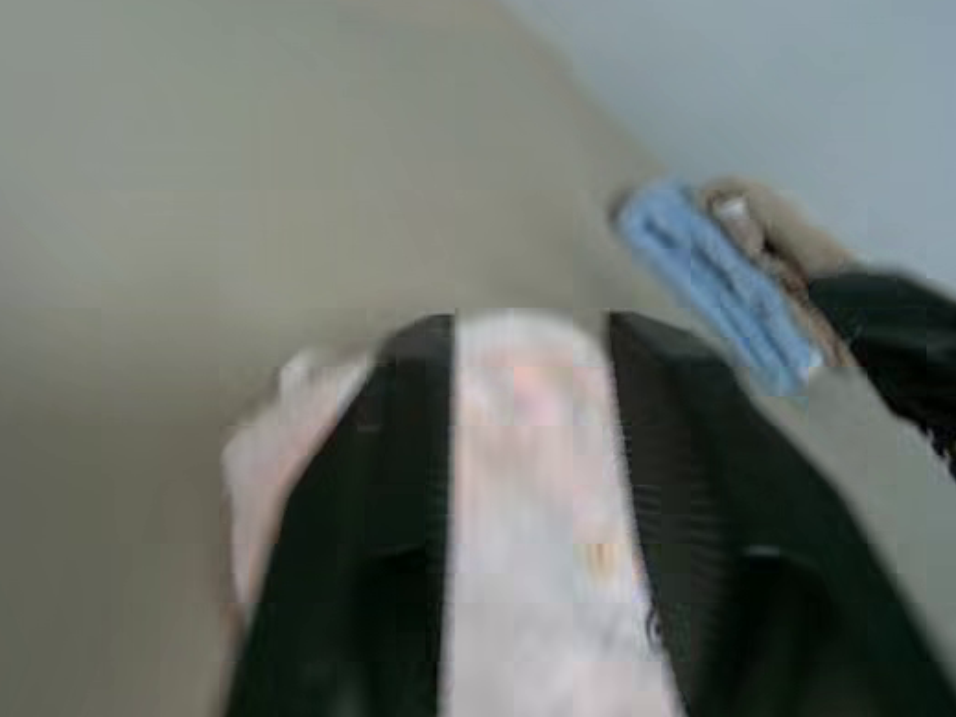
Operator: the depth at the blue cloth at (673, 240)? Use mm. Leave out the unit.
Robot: 485
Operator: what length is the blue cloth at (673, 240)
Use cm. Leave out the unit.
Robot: 16.4
